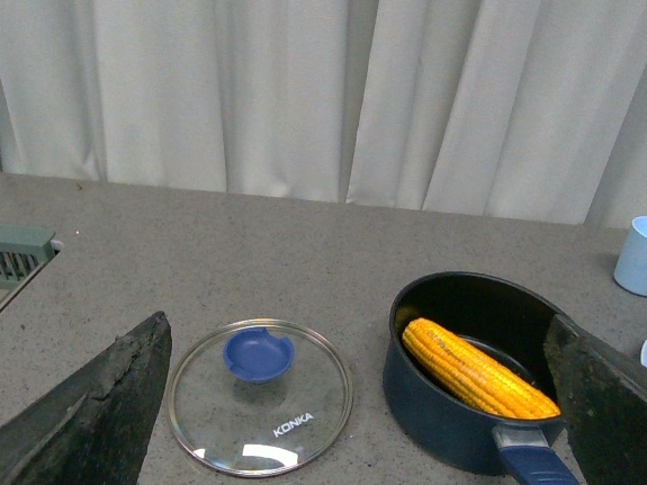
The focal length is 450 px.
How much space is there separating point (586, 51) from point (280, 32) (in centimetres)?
40.8

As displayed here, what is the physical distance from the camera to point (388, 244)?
648mm

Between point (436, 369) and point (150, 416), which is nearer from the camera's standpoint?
point (150, 416)

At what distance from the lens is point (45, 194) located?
0.698 m

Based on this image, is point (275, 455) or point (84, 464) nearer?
point (84, 464)

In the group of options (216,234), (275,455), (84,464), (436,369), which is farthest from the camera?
(216,234)

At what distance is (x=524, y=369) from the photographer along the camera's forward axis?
450 mm

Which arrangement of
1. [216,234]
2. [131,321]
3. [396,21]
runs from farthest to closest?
[216,234]
[396,21]
[131,321]

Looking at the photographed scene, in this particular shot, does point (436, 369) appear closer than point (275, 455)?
No

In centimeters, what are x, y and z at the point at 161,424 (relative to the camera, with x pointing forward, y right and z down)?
(37.9, -13.9, 15.7)

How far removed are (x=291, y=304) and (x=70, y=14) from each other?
0.515m

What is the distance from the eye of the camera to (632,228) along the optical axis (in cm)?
58.2

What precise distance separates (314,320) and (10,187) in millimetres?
562

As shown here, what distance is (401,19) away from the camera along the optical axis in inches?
22.66

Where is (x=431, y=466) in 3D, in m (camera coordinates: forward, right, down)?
(0.369, 0.089, 0.185)

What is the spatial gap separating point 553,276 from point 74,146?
752 mm

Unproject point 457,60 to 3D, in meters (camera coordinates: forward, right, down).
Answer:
(0.620, 0.184, -0.250)

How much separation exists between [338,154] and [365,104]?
93 mm

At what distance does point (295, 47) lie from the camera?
61.1 centimetres

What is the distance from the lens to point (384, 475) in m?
0.359

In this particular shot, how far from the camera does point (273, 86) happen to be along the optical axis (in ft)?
2.124

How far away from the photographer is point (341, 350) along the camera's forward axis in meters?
0.470

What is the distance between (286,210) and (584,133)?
0.451 meters
